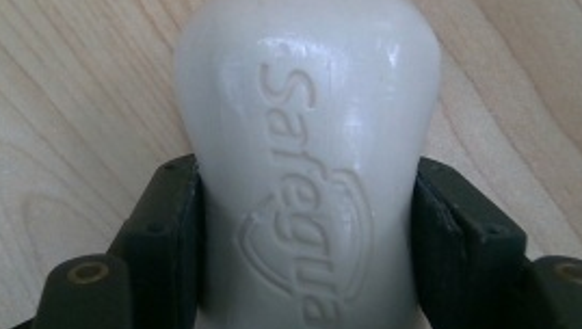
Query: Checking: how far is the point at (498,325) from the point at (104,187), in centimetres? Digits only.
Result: 8.5
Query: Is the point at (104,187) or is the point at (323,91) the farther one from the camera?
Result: point at (104,187)
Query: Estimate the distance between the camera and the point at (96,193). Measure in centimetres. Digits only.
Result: 10.8
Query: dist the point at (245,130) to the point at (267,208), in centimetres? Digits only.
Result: 1.2
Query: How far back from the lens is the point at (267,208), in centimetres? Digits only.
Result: 6.9
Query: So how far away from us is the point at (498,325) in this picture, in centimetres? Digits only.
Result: 7.2
